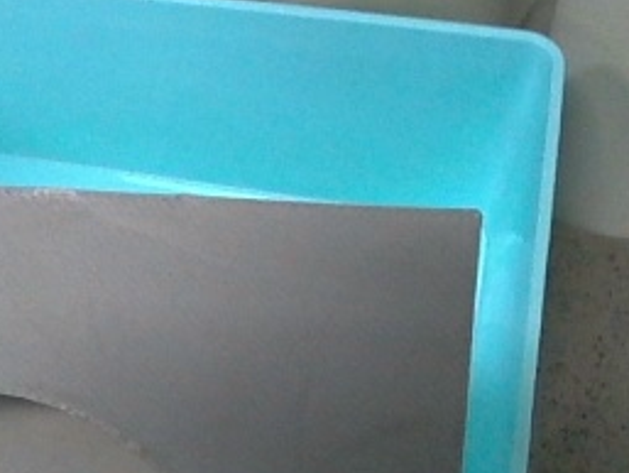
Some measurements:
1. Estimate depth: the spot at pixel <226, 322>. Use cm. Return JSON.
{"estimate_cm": 8.4}
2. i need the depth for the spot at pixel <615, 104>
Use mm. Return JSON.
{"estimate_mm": 377}
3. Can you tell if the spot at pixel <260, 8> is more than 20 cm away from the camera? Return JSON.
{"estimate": true}
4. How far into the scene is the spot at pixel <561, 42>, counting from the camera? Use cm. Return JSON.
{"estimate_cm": 38.3}
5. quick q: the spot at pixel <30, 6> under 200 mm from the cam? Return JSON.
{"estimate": false}
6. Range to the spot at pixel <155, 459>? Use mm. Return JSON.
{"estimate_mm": 84}
